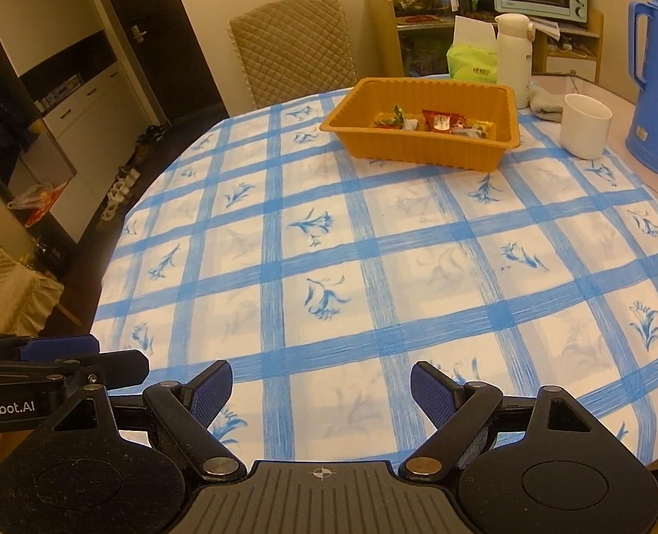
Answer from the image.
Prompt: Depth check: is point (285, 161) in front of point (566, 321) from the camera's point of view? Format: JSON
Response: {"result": false}

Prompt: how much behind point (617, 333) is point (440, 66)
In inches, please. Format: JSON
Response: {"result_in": 41.2}

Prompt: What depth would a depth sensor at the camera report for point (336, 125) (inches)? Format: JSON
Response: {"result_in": 19.1}

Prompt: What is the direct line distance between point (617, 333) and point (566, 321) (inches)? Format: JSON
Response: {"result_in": 2.5}

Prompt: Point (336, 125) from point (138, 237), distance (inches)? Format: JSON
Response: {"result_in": 14.4}

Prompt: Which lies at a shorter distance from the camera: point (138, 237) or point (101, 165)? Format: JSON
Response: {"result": "point (138, 237)"}

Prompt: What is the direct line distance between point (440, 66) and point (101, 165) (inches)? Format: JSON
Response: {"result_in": 92.2}

